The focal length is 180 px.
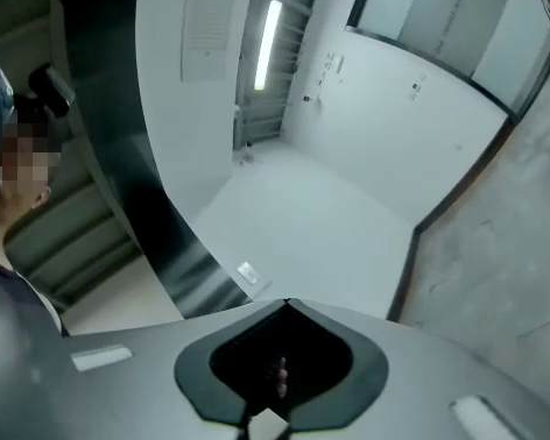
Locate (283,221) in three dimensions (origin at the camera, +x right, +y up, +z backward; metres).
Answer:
(0.104, -0.021, -2.122)

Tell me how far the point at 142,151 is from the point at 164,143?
0.23 meters

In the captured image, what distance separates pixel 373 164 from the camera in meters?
2.44

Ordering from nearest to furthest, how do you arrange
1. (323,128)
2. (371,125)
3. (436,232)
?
(436,232), (371,125), (323,128)

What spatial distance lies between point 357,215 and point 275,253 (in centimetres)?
136.9

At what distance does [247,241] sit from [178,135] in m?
1.25

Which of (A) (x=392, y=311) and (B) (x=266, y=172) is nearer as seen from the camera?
(A) (x=392, y=311)

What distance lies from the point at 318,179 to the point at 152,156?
2289 mm

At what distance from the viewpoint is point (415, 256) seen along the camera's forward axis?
2.07 meters

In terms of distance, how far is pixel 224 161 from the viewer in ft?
7.07

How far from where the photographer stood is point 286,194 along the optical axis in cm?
241.9

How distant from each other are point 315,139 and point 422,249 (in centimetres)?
253.2

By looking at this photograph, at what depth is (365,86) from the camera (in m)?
1.92

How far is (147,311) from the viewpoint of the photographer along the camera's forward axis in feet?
5.38

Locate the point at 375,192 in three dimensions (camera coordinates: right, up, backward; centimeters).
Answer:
(167.1, 44.9, -264.2)

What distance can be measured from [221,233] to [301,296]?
103.8 cm

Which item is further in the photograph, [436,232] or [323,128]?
[323,128]

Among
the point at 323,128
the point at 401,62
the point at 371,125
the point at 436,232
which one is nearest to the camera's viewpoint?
the point at 401,62

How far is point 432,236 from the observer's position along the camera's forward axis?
1.91m

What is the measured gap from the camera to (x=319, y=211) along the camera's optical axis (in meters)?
2.33

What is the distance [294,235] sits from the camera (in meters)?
2.02

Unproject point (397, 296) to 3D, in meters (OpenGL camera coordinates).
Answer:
(1.417, -0.914, -1.706)

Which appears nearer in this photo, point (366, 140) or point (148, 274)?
point (148, 274)
